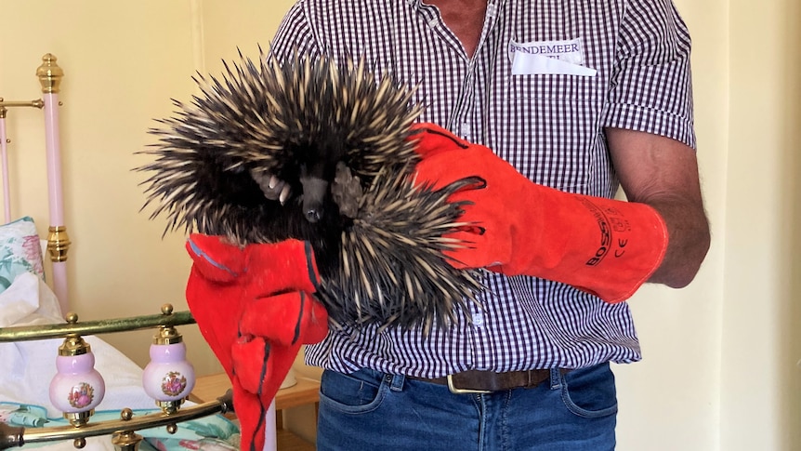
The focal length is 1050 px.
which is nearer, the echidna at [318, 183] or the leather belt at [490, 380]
The echidna

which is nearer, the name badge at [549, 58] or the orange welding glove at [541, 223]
The orange welding glove

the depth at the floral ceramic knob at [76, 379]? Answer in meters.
1.586 m

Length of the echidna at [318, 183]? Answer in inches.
14.2 in

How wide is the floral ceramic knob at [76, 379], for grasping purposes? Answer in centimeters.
7.9 cm

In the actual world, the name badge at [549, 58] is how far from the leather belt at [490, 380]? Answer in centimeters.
41.9 cm

